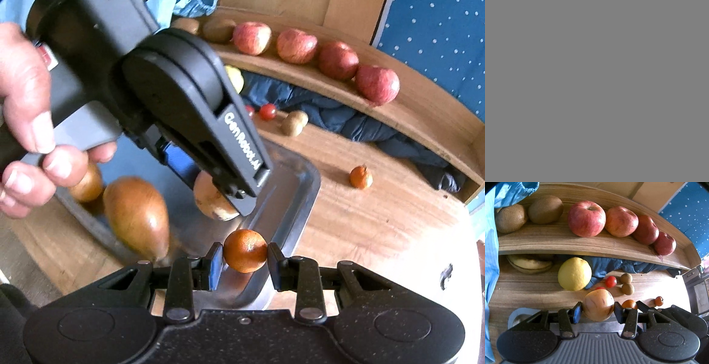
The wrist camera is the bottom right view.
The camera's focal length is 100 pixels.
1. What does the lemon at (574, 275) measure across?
0.053 m.
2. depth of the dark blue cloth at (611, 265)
0.206 m.
